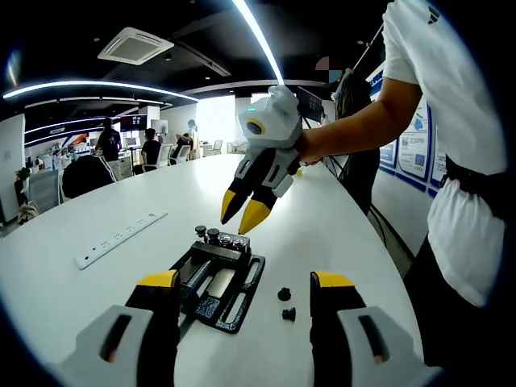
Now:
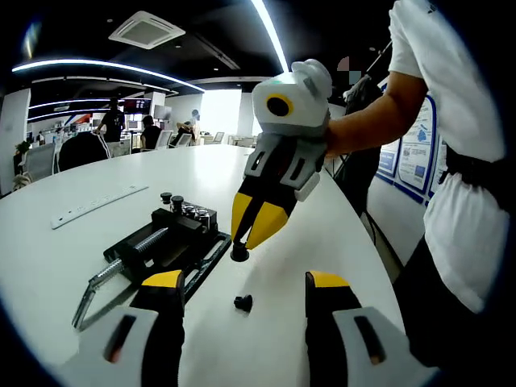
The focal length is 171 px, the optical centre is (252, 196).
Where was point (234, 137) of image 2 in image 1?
[232, 144]
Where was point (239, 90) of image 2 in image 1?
[233, 96]
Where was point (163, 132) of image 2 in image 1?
[163, 146]
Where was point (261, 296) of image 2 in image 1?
[297, 305]
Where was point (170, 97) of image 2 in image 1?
[164, 110]
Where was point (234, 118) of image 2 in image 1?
[230, 125]
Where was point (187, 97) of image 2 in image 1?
[181, 108]
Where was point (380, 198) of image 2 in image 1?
[382, 189]
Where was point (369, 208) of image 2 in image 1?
[373, 200]
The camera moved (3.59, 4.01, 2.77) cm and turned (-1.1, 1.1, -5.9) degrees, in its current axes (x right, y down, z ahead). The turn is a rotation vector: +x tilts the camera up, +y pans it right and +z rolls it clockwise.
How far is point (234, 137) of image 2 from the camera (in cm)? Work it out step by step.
In image 1: (232, 144)
Lens distortion: small
Corrected for the turn = (232, 144) rotated by (1.1, -1.1, 5.9) degrees = (234, 138)
Shift in y = 138 − 137 = 1 px, too small to triangulate
Estimated depth ≈ 500.0 cm
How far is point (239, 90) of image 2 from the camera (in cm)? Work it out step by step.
In image 1: (233, 96)
Lens distortion: too large to triangulate
Estimated depth ≈ 498.6 cm
